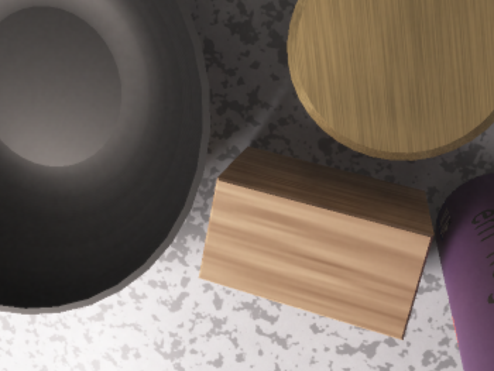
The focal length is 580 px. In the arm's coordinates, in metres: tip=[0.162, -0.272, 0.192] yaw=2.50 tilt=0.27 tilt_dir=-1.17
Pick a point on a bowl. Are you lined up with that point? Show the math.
Bowl: pixel (7, 86)
Where the gripper would land: (329, 146)
Error right in the picture ≈ -0.158 m
Error up in the picture ≈ 0.023 m
Picture right, in the arm's axes = (cos(yaw), sin(yaw)) = (cos(2.50), sin(2.50)) = (-0.801, 0.598)
Picture up, in the arm's axes = (-sin(yaw), cos(yaw)) = (-0.598, -0.801)
Move = error right * picture right + error up * picture up = -0.158 * (-0.801, 0.598) + 0.023 * (-0.598, -0.801) = (0.113, -0.113) m
Target = tip + move = (0.162, -0.272) + (0.113, -0.113) = (0.275, -0.385) m
Length of the move = sqrt(0.113^2 + (-0.113)^2) = 0.160 m
Lined up (within 0.02 m)? 0.160 >= 0.02, so no
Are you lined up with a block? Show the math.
Block: pixel (319, 240)
Where the gripper would land: (329, 146)
Error right in the picture ≈ 0.002 m
Error up in the picture ≈ -0.022 m
Picture right, in the arm's axes = (cos(yaw), sin(yaw)) = (cos(2.50), sin(2.50)) = (-0.801, 0.598)
Picture up, in the arm's axes = (-sin(yaw), cos(yaw)) = (-0.598, -0.801)
Move = error right * picture right + error up * picture up = 0.002 * (-0.801, 0.598) + (-0.022) * (-0.598, -0.801) = (0.012, 0.019) m
Target = tip + move = (0.162, -0.272) + (0.012, 0.019) = (0.174, -0.253) m
Length of the move = sqrt(0.012^2 + 0.019^2) = 0.022 m
Lined up (within 0.02 m)? 0.022 >= 0.02, so no
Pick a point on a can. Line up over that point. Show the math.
Can: pixel (408, 44)
Where the gripper would land: (329, 146)
Error right in the picture ≈ 0.030 m
Error up in the picture ≈ 0.048 m
Picture right, in the arm's axes = (cos(yaw), sin(yaw)) = (cos(2.50), sin(2.50)) = (-0.801, 0.598)
Picture up, in the arm's axes = (-sin(yaw), cos(yaw)) = (-0.598, -0.801)
Move = error right * picture right + error up * picture up = 0.030 * (-0.801, 0.598) + 0.048 * (-0.598, -0.801) = (-0.053, -0.021) m
Target = tip + move = (0.162, -0.272) + (-0.053, -0.021) = (0.109, -0.293) m
Length of the move = sqrt((-0.053)^2 + (-0.021)^2) = 0.057 m
Lined up already (within 0.02 m)? 0.057 >= 0.02, so no
